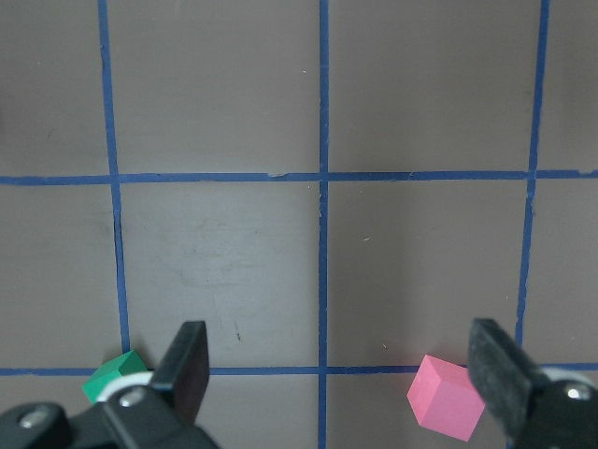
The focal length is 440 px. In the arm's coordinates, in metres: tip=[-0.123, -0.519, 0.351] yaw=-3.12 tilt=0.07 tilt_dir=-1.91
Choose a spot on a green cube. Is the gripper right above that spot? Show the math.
Green cube: pixel (127, 364)
Where the gripper would land: (315, 215)
Offset right in the picture ≈ -0.219 m
Offset up in the picture ≈ -0.166 m
Picture right, in the arm's axes = (cos(yaw), sin(yaw)) = (cos(-3.12), sin(-3.12)) = (-1.000, -0.022)
Picture up, in the arm's axes = (-sin(yaw), cos(yaw)) = (0.022, -1.000)
Move = offset right × picture right + offset up × picture up = -0.219 × (-1.000, -0.022) + (-0.166) × (0.022, -1.000) = (0.215, 0.171) m
Target = tip + move = (-0.123, -0.519) + (0.215, 0.171) = (0.092, -0.348) m
Length of the move = √(0.215² + 0.171²) = 0.275 m
Lined up (within 0.02 m)? 0.275 ≥ 0.02, so no
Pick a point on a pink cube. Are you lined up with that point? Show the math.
Pink cube: pixel (447, 404)
Where the gripper would land: (315, 215)
Offset right in the picture ≈ 0.139 m
Offset up in the picture ≈ -0.201 m
Picture right, in the arm's axes = (cos(yaw), sin(yaw)) = (cos(-3.12), sin(-3.12)) = (-1.000, -0.022)
Picture up, in the arm's axes = (-sin(yaw), cos(yaw)) = (0.022, -1.000)
Move = offset right × picture right + offset up × picture up = 0.139 × (-1.000, -0.022) + (-0.201) × (0.022, -1.000) = (-0.143, 0.198) m
Target = tip + move = (-0.123, -0.519) + (-0.143, 0.198) = (-0.266, -0.321) m
Length of the move = √((-0.143)² + 0.198²) = 0.244 m
Lined up (within 0.02 m)? 0.244 ≥ 0.02, so no
